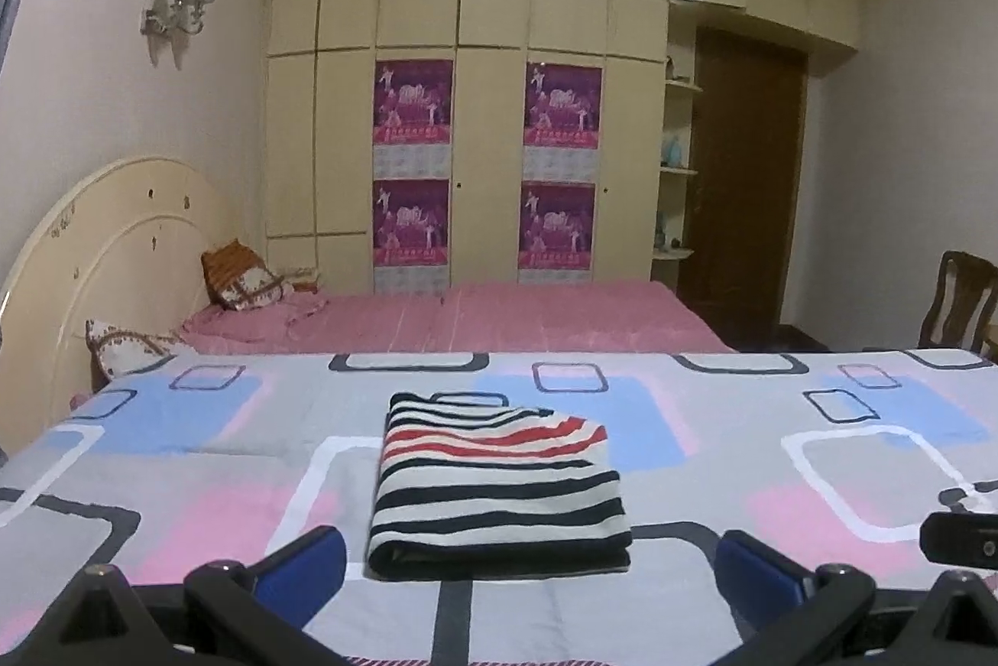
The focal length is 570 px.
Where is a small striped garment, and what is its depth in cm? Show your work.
Position in the image: (497, 491)
Edges: (376, 486), (620, 486)
Size in pixels = 620 − 376 = 244 px
True size ≈ 21.8 cm
Depth = focal length × true size ÷ size in pixels = 570 × 21.8 ÷ 244 = 50.9 cm
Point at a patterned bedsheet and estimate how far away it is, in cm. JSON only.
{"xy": [891, 491], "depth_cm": 58.5}
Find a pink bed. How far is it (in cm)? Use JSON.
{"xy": [516, 319], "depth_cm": 195.4}
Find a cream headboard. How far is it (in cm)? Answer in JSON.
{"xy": [104, 246], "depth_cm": 120.1}
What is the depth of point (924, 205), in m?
2.438
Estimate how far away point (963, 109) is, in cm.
199.1
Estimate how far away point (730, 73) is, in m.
3.087
